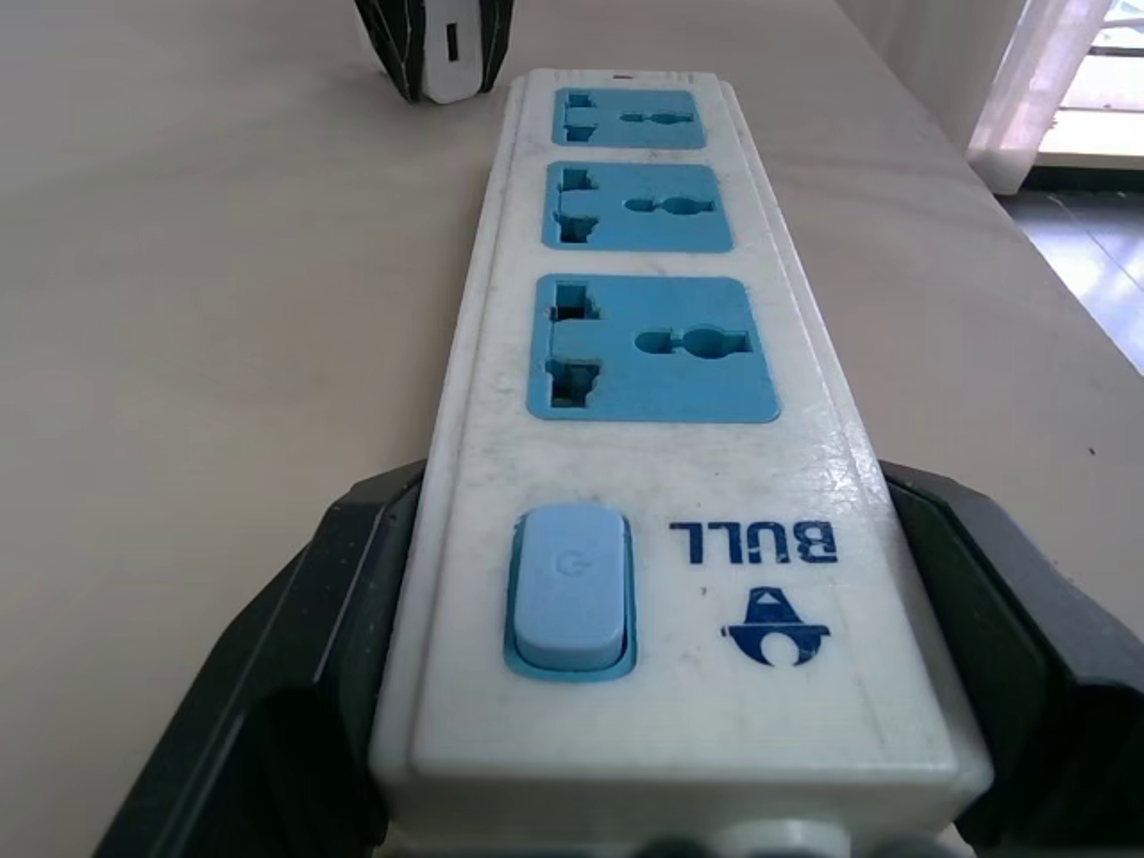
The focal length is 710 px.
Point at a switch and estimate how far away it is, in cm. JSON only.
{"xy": [569, 606], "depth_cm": 6.8}
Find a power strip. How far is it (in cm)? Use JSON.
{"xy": [669, 630], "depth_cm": 7.0}
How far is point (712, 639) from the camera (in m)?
0.069
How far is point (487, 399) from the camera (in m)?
0.095
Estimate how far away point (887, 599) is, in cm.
7.2
